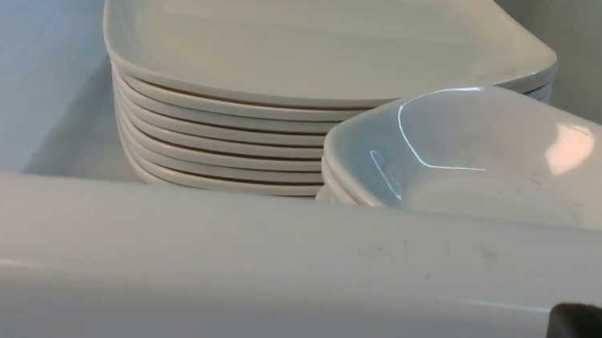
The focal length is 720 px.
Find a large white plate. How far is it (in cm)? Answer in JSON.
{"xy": [327, 26], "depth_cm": 45.2}
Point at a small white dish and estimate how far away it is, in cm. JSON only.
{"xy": [472, 151], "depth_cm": 29.6}
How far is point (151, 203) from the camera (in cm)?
13.8
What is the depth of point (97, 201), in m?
0.137
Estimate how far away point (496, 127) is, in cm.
30.0
